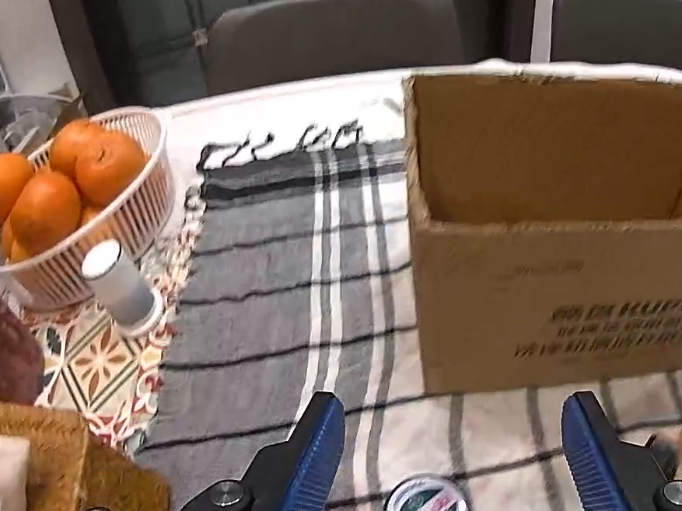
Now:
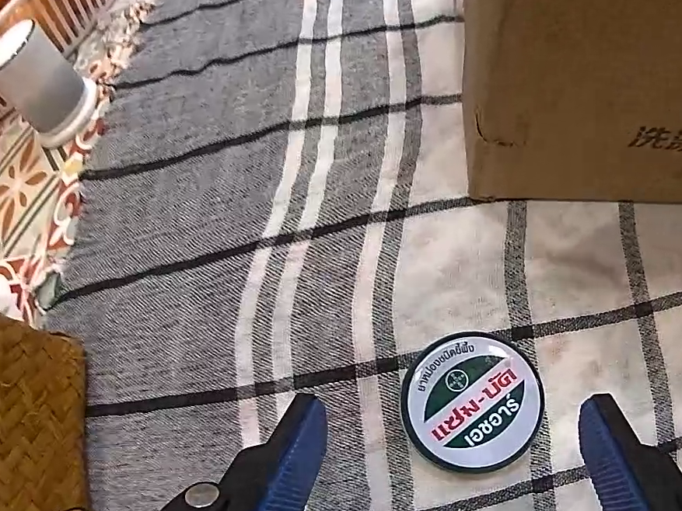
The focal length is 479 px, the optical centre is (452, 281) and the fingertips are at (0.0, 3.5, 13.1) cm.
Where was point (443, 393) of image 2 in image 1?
[407, 509]
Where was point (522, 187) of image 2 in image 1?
[456, 386]
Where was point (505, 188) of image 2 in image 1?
[446, 388]
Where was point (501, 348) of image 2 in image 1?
[445, 483]
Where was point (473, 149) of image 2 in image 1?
[424, 366]
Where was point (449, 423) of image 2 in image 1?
out of view
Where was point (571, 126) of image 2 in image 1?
[474, 352]
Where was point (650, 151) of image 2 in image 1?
[529, 357]
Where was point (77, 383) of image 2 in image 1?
[163, 503]
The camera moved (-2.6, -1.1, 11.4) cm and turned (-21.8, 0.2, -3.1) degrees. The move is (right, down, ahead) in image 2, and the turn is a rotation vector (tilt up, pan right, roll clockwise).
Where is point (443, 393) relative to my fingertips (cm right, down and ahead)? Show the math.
Match in image 1: (407, 509)
Lens distortion: too large to triangulate
Estimated depth ≈ 15.4 cm
Right of the camera = (x - centre x) * depth / focal length = (443 - 452) * 15.4 / 479 = -0.3 cm
Down from the camera = (y - centre y) * depth / focal length = (393 - 281) * 15.4 / 479 = 3.6 cm
From the fingertips = (right, down, depth) - fingertips = (-0.3, 3.6, 15.4) - (0.0, 3.5, 13.1) = (-0.3, 0.1, 2.3) cm
If I closed now, would that point be between the fingertips? no
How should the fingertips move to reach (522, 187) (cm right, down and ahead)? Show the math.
Match in image 1: (456, 386)
Lens distortion: small
With the camera's turn undone = (456, 386) rotated by (21.8, -0.2, 3.1) degrees = (454, 201)
Disparity in x = 454 - 522 = -68 px
Pixels from centre = 454 - 452 = 2 px
Depth = (focal length * move right - pixels from centre * move ahead) / disparity = (479 * (-2.6) - 2 * 11.4) / (-68) = (-1245.4 - 22.8) / (-68) = -1268.2 / (-68) = 18.7 cm
Right of the camera = (x - centre x) * depth / focal length = (522 - 452) * 18.7 / 479 = 2.7 cm
Down from the camera = (y - centre y) * depth / focal length = (187 - 281) * 18.7 / 479 = -3.7 cm
From the fingertips = (right, down, depth) - fingertips = (2.7, -3.7, 18.7) - (0.0, 3.5, 13.1) = (2.7, -7.2, 5.6) cm
If I closed now, would that point be between the fingertips? no
